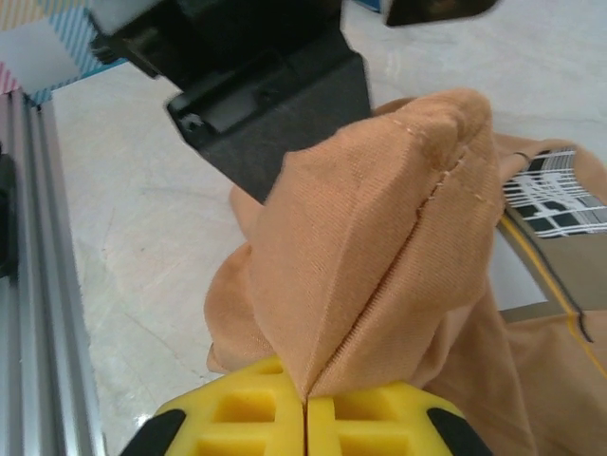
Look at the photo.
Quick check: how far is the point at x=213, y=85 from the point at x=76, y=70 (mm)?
617 millimeters
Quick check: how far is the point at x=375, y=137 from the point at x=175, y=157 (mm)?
348 millimeters
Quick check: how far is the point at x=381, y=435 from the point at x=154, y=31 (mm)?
105 millimeters
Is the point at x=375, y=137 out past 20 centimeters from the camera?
Nope
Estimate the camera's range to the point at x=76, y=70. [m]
0.594 meters
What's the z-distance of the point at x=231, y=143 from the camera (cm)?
11.7 centimeters
